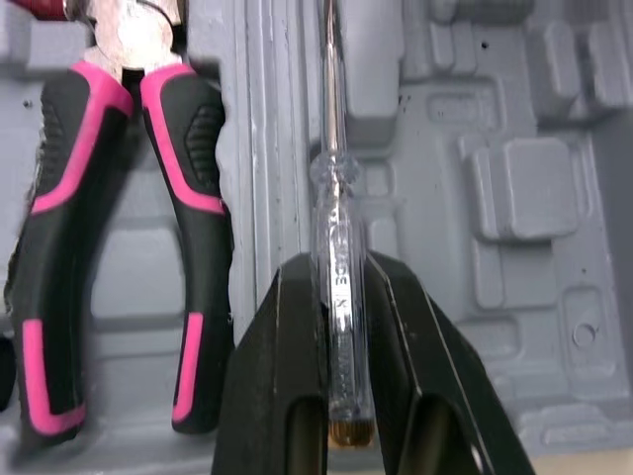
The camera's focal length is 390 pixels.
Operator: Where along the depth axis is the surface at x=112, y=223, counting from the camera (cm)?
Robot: 11.5cm from the camera.
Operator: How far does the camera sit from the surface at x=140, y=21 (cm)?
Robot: About 11.3cm.
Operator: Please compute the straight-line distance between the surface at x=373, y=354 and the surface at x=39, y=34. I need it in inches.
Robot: Roughly 5.4in in a straight line.
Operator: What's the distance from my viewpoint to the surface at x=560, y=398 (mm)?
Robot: Maybe 123mm.
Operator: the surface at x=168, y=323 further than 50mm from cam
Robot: Yes
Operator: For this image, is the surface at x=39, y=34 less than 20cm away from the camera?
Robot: Yes
